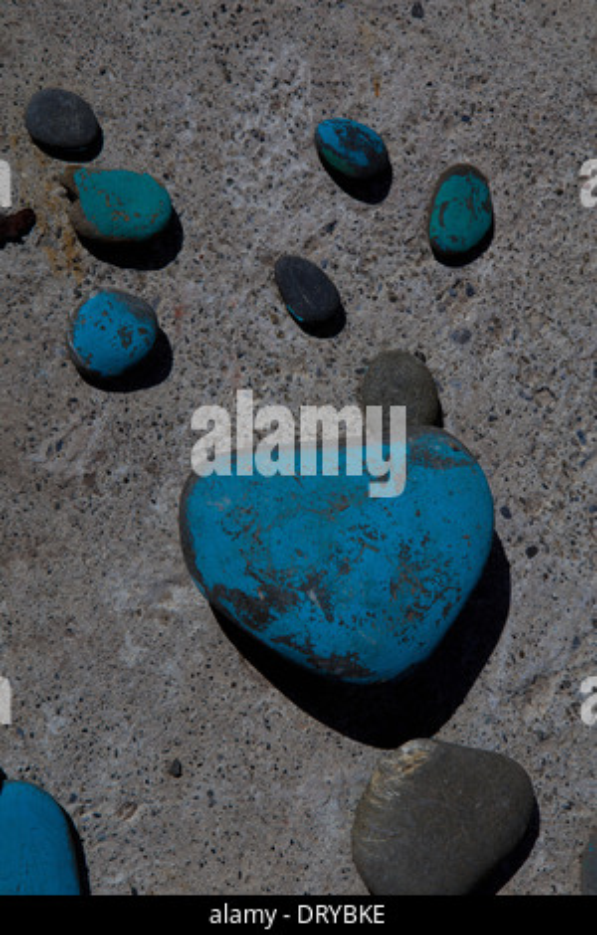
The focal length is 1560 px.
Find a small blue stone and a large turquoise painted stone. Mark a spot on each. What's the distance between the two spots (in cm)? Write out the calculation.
Small blue stone: at (116, 205), depth ≈ 68.9 cm
Large turquoise painted stone: at (343, 556), depth ≈ 65.4 cm
Difference across the image ≈ 18.2 cm
Depth difference = 68.9 - 65.4 = 3.5 cm
Distance = sqrt(difference across the image^2 + depth difference^2) = sqrt(18.2^2 + 3.5^2) = 18.5 cm
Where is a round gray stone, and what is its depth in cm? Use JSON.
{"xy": [438, 818], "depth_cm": 67.5}
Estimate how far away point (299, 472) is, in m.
0.664
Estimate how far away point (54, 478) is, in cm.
70.2
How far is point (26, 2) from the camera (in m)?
0.710
